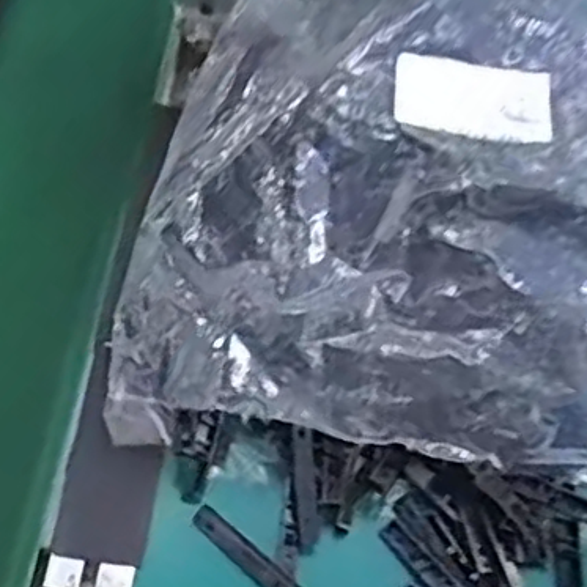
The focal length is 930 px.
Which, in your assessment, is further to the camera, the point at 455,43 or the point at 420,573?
the point at 455,43

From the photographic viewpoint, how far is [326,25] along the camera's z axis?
549 millimetres

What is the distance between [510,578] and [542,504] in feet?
0.13

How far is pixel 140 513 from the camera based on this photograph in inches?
17.48

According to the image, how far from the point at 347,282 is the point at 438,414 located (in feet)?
0.26

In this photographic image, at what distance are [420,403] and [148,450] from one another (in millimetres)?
135

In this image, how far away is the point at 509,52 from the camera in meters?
0.54

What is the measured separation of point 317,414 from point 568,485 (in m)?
0.12

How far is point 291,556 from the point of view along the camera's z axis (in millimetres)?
437

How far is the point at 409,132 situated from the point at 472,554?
0.21 meters

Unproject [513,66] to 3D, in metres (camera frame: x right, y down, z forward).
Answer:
(0.118, -0.121, 0.534)

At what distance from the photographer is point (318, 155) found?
0.49 m

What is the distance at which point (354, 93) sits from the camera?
19.97 inches

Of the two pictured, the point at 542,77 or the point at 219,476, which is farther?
the point at 542,77

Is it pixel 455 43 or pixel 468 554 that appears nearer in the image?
pixel 468 554

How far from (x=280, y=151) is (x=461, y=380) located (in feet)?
0.50

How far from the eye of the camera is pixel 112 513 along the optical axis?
44.1 cm

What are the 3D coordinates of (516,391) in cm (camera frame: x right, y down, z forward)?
(10.5, 4.7, 44.9)

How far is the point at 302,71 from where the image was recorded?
0.52 meters

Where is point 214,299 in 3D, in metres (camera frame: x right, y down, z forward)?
(-0.039, 0.003, 0.464)

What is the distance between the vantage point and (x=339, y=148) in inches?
19.48
